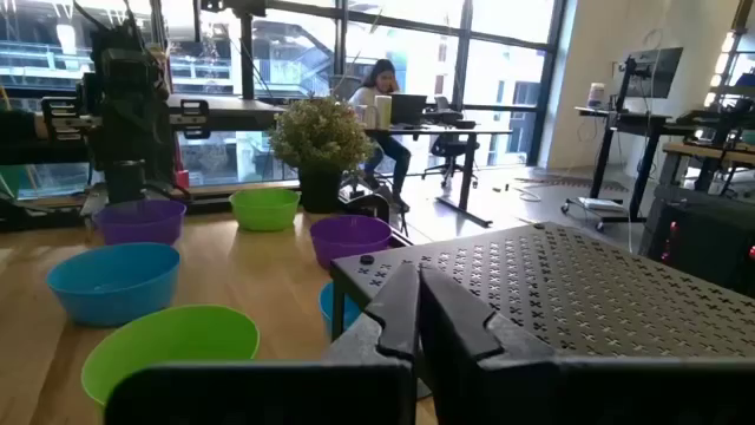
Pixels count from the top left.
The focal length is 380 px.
**How would you describe where the blue bowl near x=111, y=296 is, relative to the fingers, on all three gripper axes?
(A) 27.2 centimetres to the left, 14.6 centimetres down and 21.4 centimetres forward (B) 27.2 centimetres to the left, 14.6 centimetres up and 21.4 centimetres forward (C) 27.2 centimetres to the right, 14.6 centimetres up and 21.4 centimetres forward (D) 27.2 centimetres to the right, 14.6 centimetres down and 21.4 centimetres forward**
A

